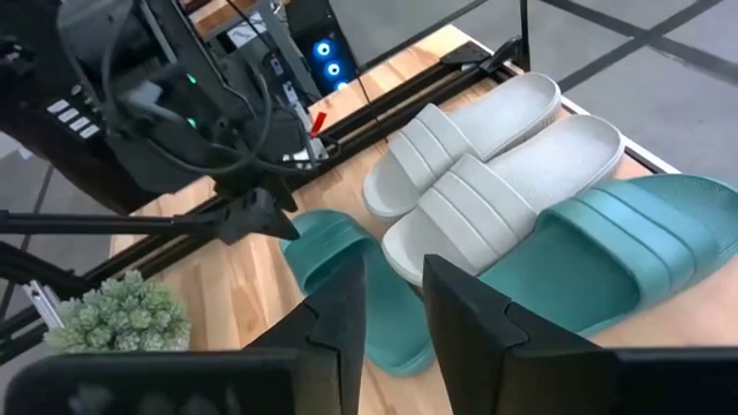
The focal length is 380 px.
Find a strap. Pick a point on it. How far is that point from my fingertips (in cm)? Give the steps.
Where the fingertips would meet: pixel (402, 267), depth ≈ 10.9 cm
Strap: pixel (473, 205), depth ≈ 34.4 cm
Ahead = object depth − fingertip depth = 34.4 − 10.9 = 23.5 cm
Right of the fingertips ≈ 8.8 cm
Down from the fingertips ≈ -1.6 cm
Total distance = √(ahead² + right² + down²) = √(23.5² + 8.8² + (-1.6)²) = 25.1 cm
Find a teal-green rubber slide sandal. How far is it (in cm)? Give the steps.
Position in the image: (629, 242)
Opposite edges: (587, 191), (643, 307)
Size in pixels = √((643 − 587)² + (307 − 191)²) = 129 px
Real size ≈ 9.9 cm
Distance from the camera = focal length × real size / size in pixels = 380 × 9.9 / 129 = 29.2 cm
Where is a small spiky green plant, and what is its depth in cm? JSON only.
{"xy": [127, 317], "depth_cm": 39.5}
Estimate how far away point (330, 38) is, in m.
1.79
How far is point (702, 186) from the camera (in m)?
0.31
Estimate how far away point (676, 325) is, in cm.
28.3
